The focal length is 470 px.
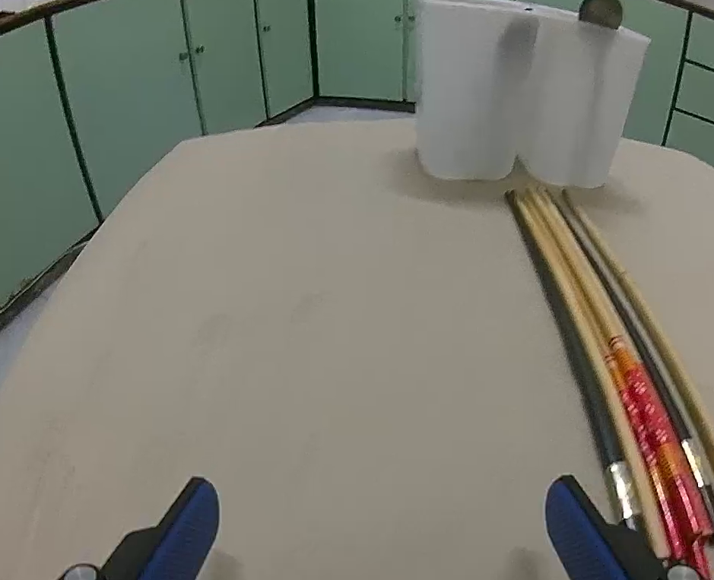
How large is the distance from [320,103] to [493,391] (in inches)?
93.80

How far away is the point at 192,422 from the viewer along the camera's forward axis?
0.161 meters

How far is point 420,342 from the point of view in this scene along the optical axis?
0.613 feet

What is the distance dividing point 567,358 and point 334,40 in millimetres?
2284

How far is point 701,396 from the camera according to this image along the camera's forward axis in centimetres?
15.4

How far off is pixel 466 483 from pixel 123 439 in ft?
0.414

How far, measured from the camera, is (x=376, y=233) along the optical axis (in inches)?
10.00

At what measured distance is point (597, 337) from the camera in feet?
0.591

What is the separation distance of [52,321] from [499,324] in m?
0.228

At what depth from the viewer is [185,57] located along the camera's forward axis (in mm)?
1388

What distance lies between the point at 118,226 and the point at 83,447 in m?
0.184

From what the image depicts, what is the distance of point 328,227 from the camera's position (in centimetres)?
26.2

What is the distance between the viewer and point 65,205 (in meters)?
1.163

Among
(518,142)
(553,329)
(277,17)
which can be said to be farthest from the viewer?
(277,17)

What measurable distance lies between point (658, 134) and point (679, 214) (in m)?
1.833

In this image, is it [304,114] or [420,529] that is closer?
[420,529]

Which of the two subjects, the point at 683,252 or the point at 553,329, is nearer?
the point at 553,329

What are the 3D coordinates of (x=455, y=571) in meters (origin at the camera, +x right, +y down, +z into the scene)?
(0.028, 0.079, 0.113)

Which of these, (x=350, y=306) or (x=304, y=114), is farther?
(x=304, y=114)

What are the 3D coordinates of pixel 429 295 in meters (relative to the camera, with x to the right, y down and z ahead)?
(0.033, 0.002, 0.211)

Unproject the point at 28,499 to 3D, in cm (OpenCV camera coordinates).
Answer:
(-12.9, 7.3, 13.3)

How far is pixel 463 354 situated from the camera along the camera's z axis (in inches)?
7.10

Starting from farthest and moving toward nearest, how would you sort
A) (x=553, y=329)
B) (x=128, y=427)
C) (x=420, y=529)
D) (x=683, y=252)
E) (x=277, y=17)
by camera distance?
(x=277, y=17) → (x=683, y=252) → (x=553, y=329) → (x=128, y=427) → (x=420, y=529)
